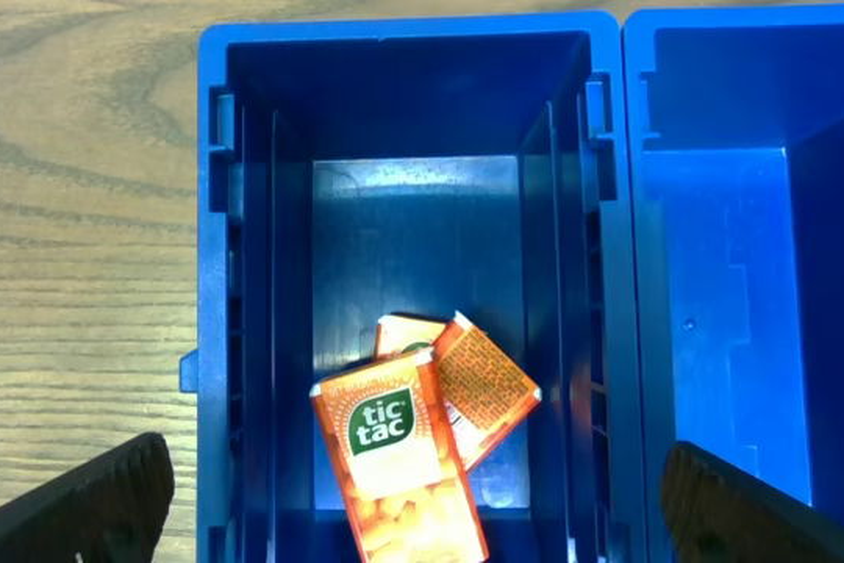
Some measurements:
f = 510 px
What distance separates the orange box @ 379,405 from the camera?
a: 10 centimeters b: 15 centimeters
-> b: 15 centimeters
Left of the end effector or right of it, where's the orange box @ 379,405?
a: left b: right
-> a: left
